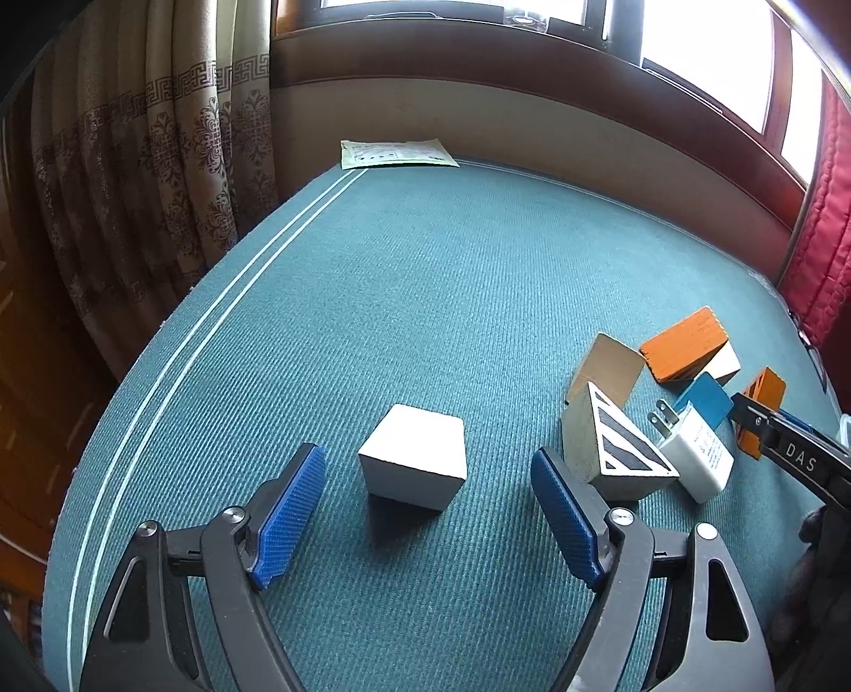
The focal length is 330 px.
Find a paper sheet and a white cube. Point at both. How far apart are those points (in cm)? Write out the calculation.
Paper sheet: at (397, 154), depth ≈ 36.1 cm
White cube: at (414, 445), depth ≈ 9.8 cm
Difference across the image ≈ 29.4 cm
Depth difference = 36.1 - 9.8 = 26.3 cm
Distance = sqrt(difference across the image^2 + depth difference^2) = sqrt(29.4^2 + 26.3^2) = 39.4 cm
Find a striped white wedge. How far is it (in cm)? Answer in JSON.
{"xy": [620, 447], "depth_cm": 10.2}
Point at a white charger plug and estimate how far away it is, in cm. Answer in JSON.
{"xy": [697, 458], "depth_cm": 10.9}
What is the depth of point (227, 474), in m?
0.11
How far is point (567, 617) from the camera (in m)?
0.09
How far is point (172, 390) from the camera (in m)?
0.13
